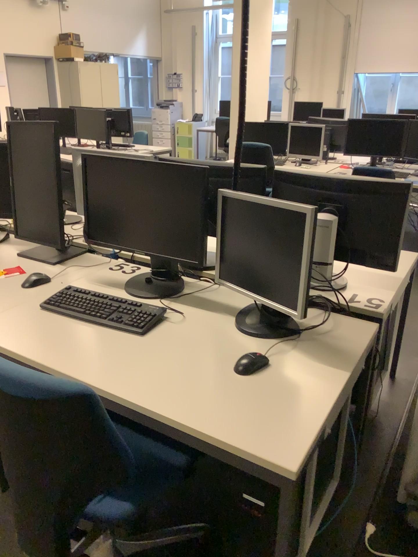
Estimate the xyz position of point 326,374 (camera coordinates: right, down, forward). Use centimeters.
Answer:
(34, 29, 134)

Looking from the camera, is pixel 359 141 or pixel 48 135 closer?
pixel 48 135

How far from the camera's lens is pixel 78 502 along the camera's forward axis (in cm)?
115

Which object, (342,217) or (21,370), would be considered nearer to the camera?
(21,370)

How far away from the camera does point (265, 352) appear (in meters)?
1.45

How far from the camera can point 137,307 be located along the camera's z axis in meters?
1.70

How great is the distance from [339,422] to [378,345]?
0.33 meters

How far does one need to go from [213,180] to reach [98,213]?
0.49 meters

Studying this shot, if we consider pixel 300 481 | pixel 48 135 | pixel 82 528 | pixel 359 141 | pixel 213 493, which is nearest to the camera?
pixel 300 481

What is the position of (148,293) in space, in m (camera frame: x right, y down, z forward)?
(-0.24, 0.09, 1.84)

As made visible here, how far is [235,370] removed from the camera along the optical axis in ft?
4.35

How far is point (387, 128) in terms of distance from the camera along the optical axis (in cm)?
449

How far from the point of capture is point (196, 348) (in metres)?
1.45

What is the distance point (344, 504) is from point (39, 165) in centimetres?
191

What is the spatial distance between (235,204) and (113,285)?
680mm

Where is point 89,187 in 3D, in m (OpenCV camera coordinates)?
(-0.47, -0.34, 1.84)

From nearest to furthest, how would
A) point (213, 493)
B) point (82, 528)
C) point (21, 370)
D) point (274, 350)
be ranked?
point (21, 370) < point (82, 528) < point (274, 350) < point (213, 493)

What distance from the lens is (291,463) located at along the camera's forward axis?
102 centimetres

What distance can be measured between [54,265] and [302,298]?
1246 mm

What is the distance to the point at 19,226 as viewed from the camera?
2.31 meters

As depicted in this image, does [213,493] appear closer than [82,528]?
No

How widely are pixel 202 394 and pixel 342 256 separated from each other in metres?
1.00

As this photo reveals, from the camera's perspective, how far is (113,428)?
3.41 ft
